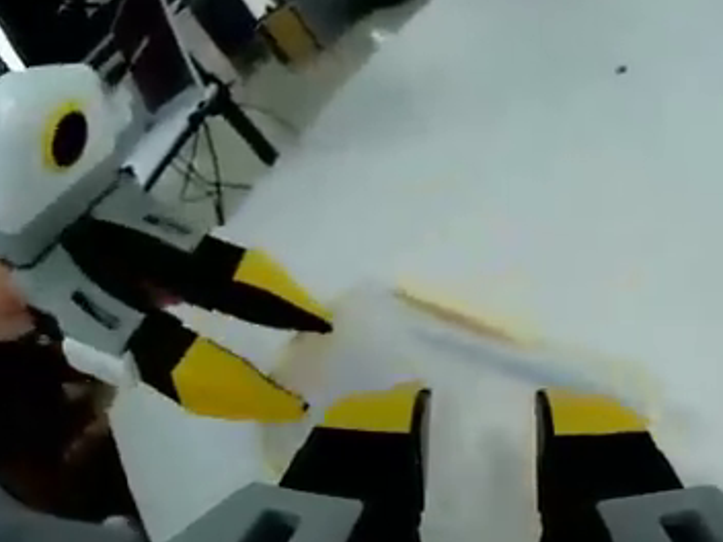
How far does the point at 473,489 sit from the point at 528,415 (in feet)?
0.16

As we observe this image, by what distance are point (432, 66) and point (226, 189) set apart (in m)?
0.64

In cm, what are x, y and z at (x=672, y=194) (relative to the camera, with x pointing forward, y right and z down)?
(20.9, 18.5, -4.2)

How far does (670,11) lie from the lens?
0.30 metres

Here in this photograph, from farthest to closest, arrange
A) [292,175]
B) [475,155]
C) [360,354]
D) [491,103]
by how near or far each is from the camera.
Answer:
[292,175]
[491,103]
[475,155]
[360,354]

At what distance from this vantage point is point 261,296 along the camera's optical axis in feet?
0.61

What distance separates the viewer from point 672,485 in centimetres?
5.9

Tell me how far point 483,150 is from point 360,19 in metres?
5.04

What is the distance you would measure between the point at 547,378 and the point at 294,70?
198.53 inches

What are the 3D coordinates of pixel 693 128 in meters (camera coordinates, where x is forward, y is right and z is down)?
(0.219, 0.221, -0.092)

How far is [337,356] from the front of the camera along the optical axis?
31.6cm

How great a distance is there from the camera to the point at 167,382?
0.15 metres

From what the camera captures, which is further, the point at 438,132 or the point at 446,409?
the point at 438,132

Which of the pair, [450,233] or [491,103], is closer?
[450,233]

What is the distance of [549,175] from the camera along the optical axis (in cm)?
28.5

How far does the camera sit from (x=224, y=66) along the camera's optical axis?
194.74 inches

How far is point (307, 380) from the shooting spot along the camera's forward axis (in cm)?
32.2

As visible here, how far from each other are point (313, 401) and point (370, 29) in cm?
438.0

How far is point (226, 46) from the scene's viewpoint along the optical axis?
5.02 m

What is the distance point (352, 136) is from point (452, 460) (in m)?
0.43

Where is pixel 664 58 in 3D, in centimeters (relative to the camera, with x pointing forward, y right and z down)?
(27.1, 25.2, -17.8)

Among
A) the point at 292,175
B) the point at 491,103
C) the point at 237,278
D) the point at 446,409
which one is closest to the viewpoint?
the point at 237,278

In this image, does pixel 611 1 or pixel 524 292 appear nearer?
pixel 524 292
